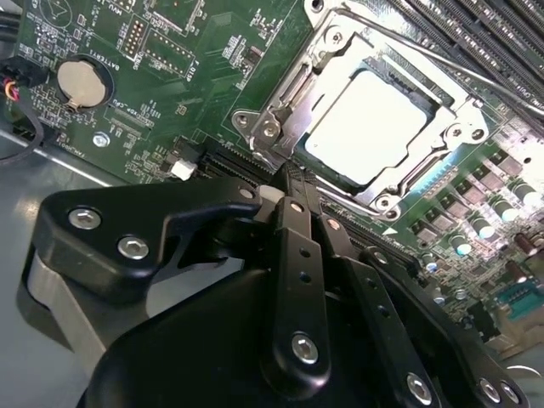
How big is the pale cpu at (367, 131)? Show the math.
Actual size ≈ 4.4 cm
Edges: (337, 172), (399, 90)
Size in the image = √((399 − 337)² + (172 − 90)²) = 103 px
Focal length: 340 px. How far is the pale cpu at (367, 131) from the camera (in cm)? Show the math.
Depth = focal length × actual size ÷ size in the image = 340 × 4.4 ÷ 103 = 14.5 cm
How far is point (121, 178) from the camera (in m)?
0.176
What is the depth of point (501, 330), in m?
0.204
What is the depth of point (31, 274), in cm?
7.3
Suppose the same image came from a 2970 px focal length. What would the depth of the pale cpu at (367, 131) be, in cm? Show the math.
Depth = focal length × actual size ÷ size in the image = 2970 × 4.4 ÷ 103 = 126.9 cm
